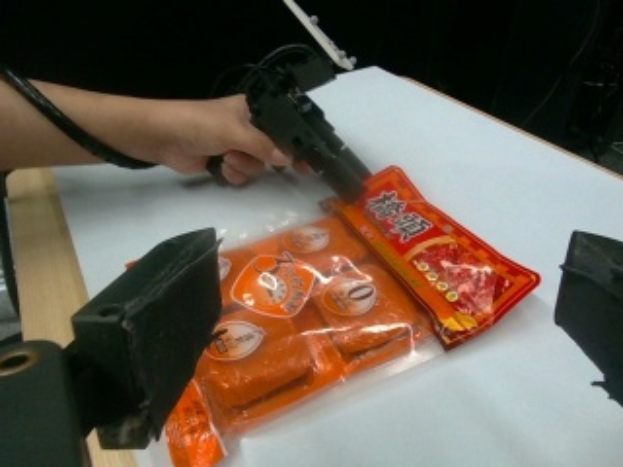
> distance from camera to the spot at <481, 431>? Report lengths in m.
Around 0.232 meters
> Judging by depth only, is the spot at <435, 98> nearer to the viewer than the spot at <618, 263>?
Nope
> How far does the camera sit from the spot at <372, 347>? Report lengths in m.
Around 0.267 meters
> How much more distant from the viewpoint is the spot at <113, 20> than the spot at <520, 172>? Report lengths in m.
Around 0.525 meters
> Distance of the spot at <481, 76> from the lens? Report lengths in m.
Around 1.536 meters
